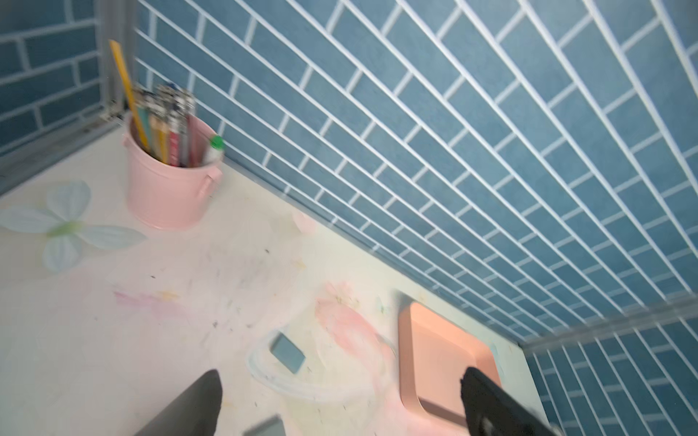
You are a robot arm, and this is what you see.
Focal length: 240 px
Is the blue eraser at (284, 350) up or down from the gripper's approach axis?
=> down
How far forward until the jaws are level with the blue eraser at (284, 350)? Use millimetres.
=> 176 millimetres
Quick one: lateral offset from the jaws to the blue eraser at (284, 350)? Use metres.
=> 0.08 metres left
